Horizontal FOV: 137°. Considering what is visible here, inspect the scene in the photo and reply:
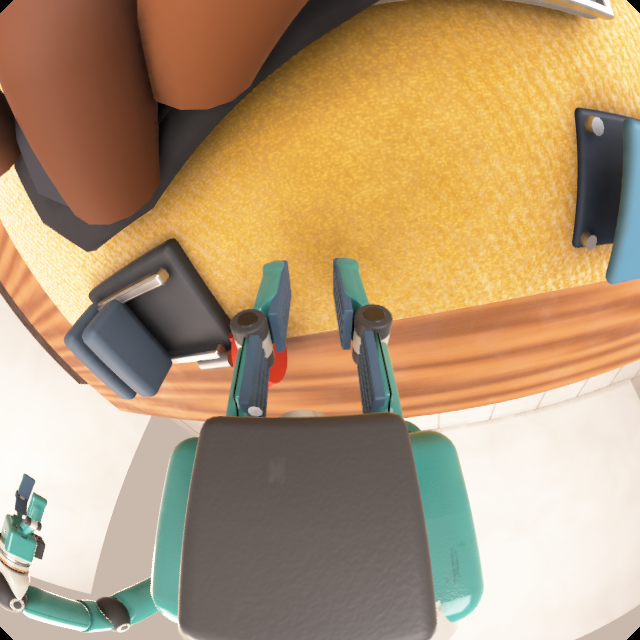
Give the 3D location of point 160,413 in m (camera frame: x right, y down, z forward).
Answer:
(-0.328, 0.192, 0.459)

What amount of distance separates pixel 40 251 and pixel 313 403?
0.406 meters

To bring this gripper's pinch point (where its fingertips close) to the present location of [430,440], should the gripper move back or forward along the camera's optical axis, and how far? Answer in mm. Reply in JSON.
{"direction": "back", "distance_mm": 83}

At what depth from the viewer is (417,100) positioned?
9.6 cm

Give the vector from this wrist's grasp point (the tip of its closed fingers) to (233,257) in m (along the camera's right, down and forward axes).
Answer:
(-0.057, -0.031, 0.043)

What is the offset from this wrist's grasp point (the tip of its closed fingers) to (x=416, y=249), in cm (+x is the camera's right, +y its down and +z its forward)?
(6.5, -3.1, 2.1)

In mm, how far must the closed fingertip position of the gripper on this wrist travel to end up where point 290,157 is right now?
77

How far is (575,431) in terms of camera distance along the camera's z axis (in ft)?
4.302

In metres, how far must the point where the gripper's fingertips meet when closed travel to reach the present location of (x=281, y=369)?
0.100

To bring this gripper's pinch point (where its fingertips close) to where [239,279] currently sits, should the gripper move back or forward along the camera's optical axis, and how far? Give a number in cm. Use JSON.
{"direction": "forward", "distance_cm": 5.6}

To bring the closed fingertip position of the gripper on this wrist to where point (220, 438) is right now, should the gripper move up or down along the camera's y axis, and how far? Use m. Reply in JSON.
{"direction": "down", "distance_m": 0.030}

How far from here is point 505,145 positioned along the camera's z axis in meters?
0.100

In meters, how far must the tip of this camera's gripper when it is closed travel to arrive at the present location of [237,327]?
0.048

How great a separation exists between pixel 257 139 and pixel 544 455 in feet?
7.949

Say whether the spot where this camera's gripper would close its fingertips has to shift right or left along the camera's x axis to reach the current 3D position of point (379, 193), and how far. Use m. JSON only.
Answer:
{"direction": "right", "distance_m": 0.038}

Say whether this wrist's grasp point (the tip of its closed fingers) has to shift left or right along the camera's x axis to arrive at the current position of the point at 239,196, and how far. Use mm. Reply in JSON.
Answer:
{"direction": "left", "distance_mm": 45}

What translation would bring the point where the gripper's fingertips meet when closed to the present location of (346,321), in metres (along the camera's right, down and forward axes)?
(0.015, 0.014, -0.026)

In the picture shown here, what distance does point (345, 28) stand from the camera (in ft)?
0.240

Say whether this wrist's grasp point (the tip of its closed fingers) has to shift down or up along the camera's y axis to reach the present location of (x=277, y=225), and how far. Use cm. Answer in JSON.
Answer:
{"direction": "up", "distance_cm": 4.5}

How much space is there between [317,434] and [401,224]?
0.467 ft
